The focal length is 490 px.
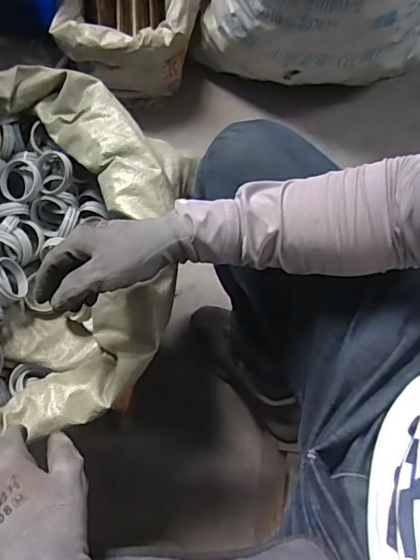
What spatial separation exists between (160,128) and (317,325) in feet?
2.43

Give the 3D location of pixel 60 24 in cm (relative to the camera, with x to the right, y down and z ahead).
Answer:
(-31.7, -54.1, 98.2)

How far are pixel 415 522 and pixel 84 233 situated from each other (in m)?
0.34

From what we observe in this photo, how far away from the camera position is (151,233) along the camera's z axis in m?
0.47

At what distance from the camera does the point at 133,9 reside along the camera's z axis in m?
1.19

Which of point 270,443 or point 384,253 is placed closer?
point 384,253

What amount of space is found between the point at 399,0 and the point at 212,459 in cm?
88.3

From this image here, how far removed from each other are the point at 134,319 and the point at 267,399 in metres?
0.30

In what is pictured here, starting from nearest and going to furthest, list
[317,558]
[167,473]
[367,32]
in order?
[317,558] < [167,473] < [367,32]

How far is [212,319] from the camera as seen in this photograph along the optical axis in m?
0.93

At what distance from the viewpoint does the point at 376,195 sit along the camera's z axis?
1.564ft

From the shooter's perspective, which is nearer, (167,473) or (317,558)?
(317,558)

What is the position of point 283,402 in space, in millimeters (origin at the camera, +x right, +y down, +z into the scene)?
(103, 182, 784)

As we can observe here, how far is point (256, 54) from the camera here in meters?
1.04

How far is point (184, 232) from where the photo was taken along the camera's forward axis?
465 mm

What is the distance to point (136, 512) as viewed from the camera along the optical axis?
0.84 m

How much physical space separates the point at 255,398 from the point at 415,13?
77.8cm

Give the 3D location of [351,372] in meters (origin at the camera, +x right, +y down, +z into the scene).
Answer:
(0.134, 0.089, 0.523)

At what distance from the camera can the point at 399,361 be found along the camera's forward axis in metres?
0.51

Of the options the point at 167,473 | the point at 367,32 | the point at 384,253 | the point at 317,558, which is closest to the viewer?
the point at 317,558

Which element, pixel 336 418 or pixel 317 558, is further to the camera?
pixel 336 418

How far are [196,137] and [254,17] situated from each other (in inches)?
10.50

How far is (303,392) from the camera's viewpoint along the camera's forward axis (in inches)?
22.39
